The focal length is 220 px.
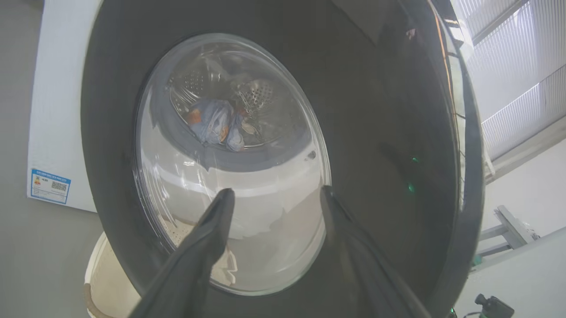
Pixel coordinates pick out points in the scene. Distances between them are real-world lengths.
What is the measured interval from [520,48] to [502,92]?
1.083ft

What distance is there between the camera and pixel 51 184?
0.432 m

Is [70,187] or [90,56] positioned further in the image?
[70,187]

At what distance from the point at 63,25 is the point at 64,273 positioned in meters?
0.486

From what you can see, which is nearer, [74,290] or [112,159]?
[112,159]

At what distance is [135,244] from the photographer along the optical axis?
0.328 meters

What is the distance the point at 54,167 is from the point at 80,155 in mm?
72

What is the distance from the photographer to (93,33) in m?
0.246

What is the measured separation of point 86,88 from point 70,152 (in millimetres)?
181

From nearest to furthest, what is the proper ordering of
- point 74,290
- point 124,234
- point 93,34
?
point 93,34, point 124,234, point 74,290

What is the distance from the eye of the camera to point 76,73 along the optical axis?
0.963 feet

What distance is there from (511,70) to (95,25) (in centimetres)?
216.9

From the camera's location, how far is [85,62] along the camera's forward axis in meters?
0.267

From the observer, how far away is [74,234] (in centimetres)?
48.4

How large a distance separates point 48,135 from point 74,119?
6.9 centimetres

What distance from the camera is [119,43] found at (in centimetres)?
24.3

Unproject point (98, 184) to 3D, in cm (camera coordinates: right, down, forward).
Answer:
(-29.3, 2.3, 32.5)

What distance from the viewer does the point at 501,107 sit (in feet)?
5.243

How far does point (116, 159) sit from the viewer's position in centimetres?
31.0

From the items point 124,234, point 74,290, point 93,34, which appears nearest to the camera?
point 93,34

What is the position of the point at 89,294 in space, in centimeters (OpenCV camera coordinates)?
(-33.5, 21.3, 34.7)

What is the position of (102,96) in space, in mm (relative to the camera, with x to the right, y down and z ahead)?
(-253, -103, 284)

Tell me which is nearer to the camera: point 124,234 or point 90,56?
point 90,56
